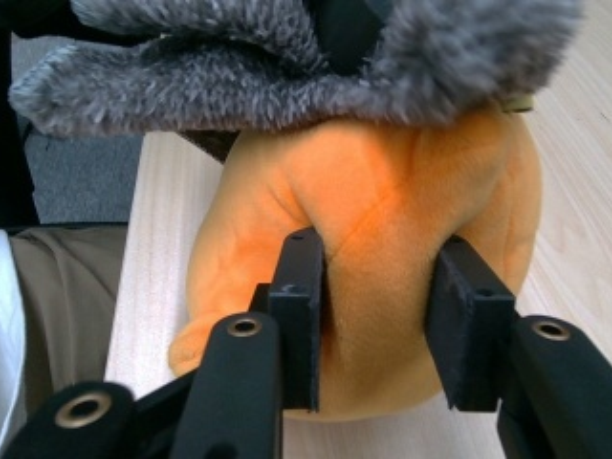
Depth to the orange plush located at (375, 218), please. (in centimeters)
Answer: Depth: 8.5 centimeters.
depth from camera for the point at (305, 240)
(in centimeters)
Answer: Maybe 9.2 centimeters.
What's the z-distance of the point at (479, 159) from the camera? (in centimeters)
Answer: 9.1 centimeters, roughly.
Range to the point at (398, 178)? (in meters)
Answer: The camera is 0.085 meters from the point at (398, 178).
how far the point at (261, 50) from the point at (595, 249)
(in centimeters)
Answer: Estimated: 22.5 centimeters.
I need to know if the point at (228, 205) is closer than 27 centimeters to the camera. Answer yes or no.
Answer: Yes.
